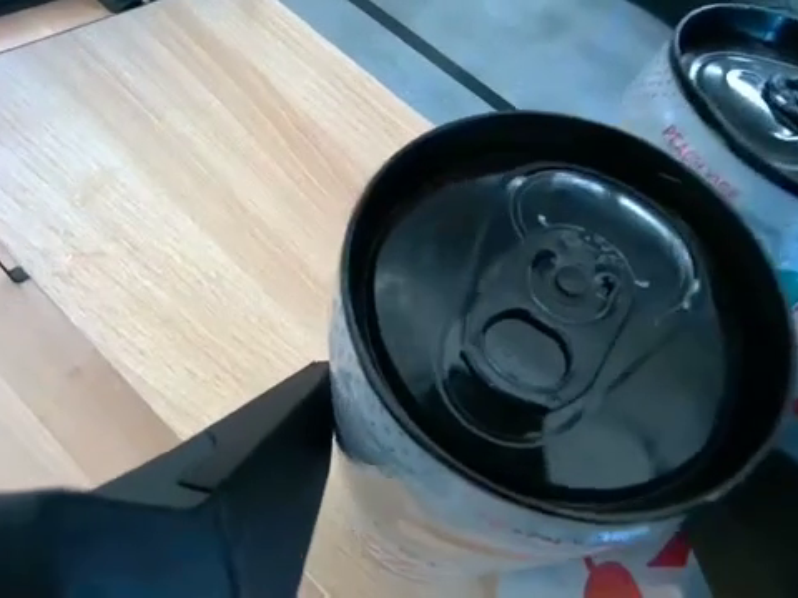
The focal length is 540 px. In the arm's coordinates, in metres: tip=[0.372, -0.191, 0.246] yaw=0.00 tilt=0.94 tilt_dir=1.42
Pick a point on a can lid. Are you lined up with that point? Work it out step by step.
Can lid: pixel (569, 333)
Spot straight below the gripper: (485, 387)
Gap right in the image ~ 0.001 m
Gap up in the image ~ -0.007 m (measured parallel to the ground, though from here the point appears above the landing spot)
Image right, in the arm's axes = (cos(yaw), sin(yaw)) = (cos(0.00), sin(0.00)) = (1.000, 0.000)
Image up, in the arm's axes = (-sin(yaw), cos(yaw)) = (0.000, 1.000)
Move = gap right * image right + gap up * image up = 0.001 * (1.000, 0.000) + (-0.007) * (0.000, 1.000) = (0.001, -0.007) m
Target = tip + move = (0.372, -0.191) + (0.001, -0.007) = (0.373, -0.198) m
Distance to move = sqrt(0.001**2 + (-0.007)**2) = 0.007 m
Lined up (within 0.02 m)? 0.007 < 0.02, so yes
